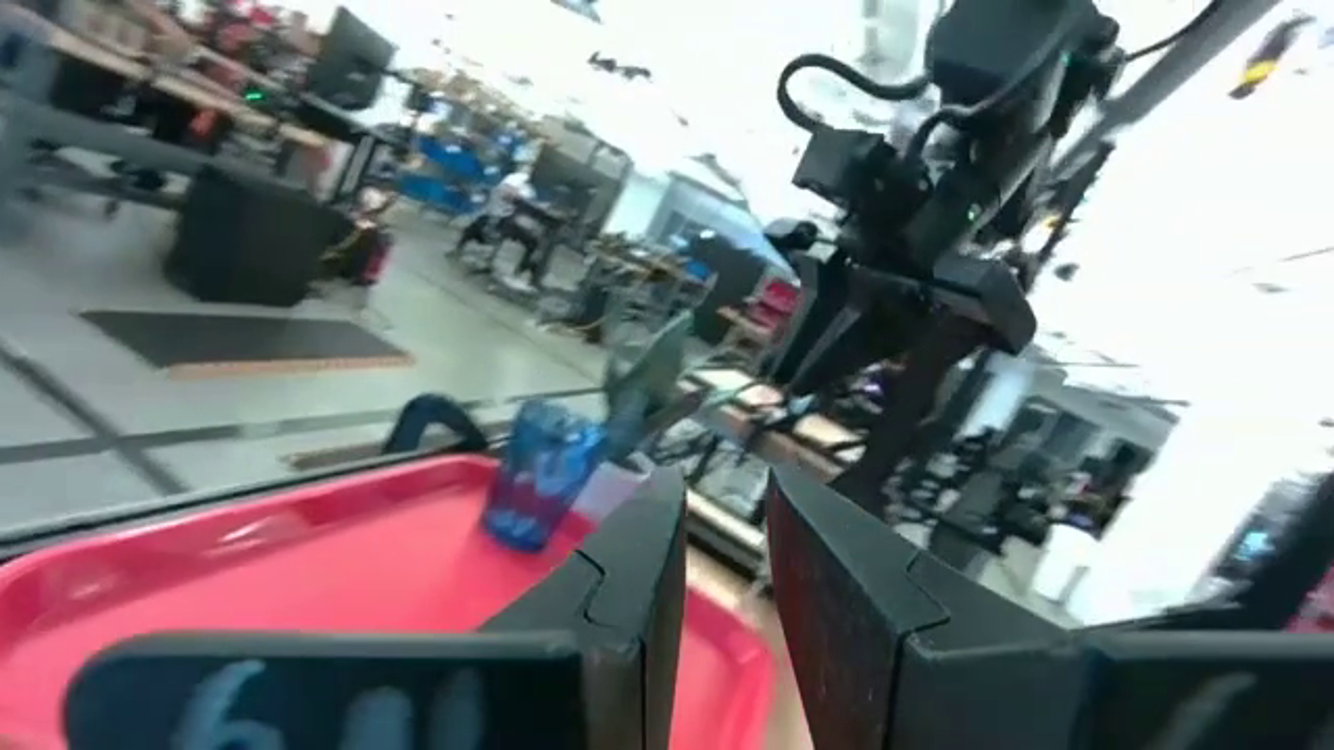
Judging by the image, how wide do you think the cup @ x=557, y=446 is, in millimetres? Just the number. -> 70
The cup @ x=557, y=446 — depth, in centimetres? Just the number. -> 56.6
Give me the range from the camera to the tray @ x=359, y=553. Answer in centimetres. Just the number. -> 47.4
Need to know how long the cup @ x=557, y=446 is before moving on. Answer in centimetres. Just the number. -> 12.5
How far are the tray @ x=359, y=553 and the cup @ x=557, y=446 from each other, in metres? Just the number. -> 0.169
